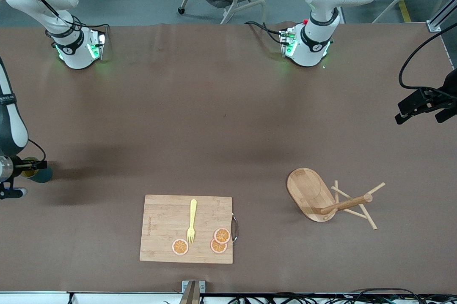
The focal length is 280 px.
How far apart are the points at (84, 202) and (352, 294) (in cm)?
100.6
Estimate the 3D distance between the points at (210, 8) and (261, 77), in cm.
154.3
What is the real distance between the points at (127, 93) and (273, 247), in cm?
87.4
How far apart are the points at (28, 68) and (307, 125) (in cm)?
128.9
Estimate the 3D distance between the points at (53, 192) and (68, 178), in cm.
7.7
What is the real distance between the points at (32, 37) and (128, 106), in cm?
62.8
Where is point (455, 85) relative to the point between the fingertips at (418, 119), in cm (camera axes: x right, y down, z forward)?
-3.8, -4.6, -12.7
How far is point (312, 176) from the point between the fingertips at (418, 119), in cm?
49.0
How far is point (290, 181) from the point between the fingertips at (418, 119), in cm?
50.7
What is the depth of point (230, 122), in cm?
118.3
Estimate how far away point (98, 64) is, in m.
1.293
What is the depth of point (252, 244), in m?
1.013
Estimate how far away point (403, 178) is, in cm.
108.7
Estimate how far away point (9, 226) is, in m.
1.044
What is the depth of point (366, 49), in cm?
131.1
